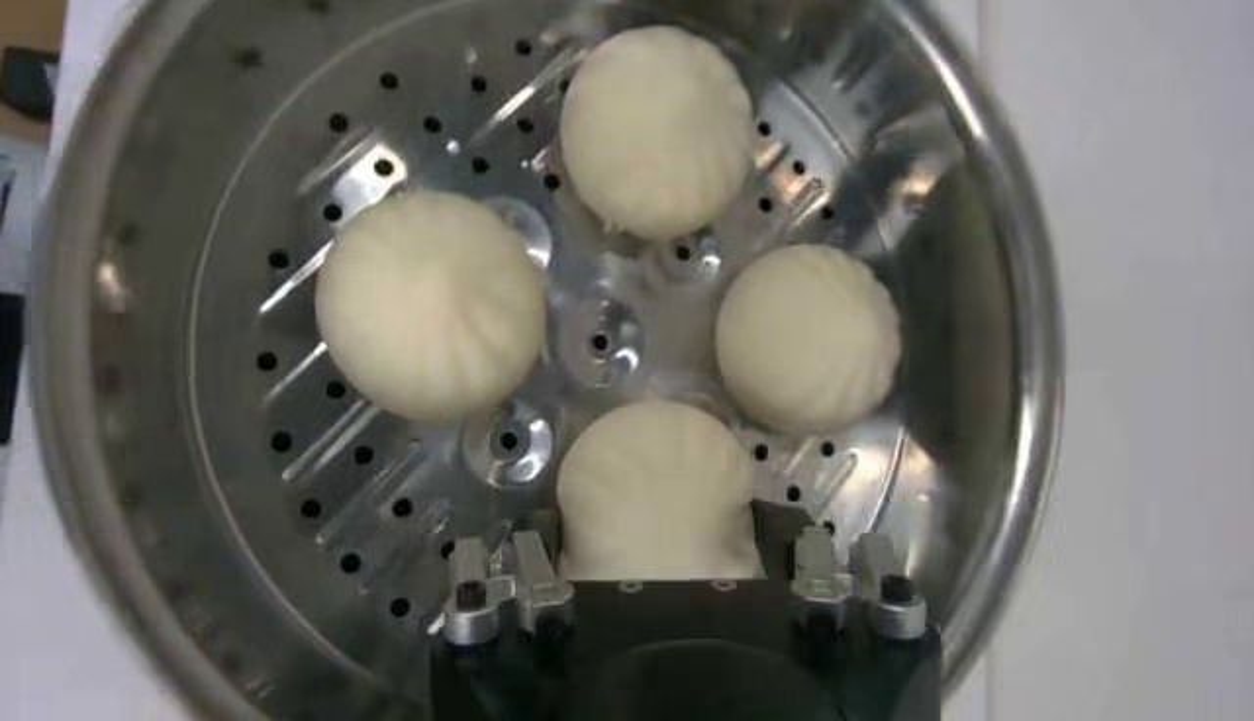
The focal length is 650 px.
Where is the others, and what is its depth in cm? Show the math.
Pixel: (430, 304)
Endpoints: (371, 208), (492, 406)
Size in the image = sqrt((492 - 371)**2 + (406 - 208)**2) = 232 px
Real size ~ 7.2 cm
Depth = focal length * real size / size in the image = 650 * 7.2 / 232 = 20.2 cm
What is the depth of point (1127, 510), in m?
0.42
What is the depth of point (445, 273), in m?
0.20
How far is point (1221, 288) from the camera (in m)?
0.42
